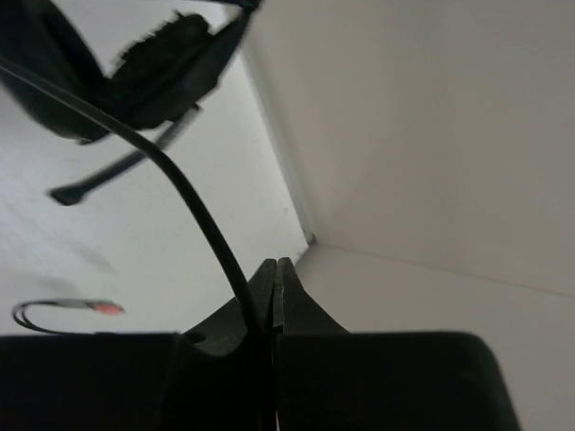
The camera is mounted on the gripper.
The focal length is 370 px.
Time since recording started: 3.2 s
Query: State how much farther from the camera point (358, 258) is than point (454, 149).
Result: about 0.249 m
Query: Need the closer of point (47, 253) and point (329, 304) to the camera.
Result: point (47, 253)
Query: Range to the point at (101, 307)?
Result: about 0.448 m
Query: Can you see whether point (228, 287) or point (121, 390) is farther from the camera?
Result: point (228, 287)
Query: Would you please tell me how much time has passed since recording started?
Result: 3.2 s
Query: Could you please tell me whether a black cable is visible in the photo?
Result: Yes, it is.
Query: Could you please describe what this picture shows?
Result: A blurry, tilted view past dark gripper jaws and a black cable shows a pale surface with a dark object on it, a thin cord with a reddish end, and plain light-coloured walls.
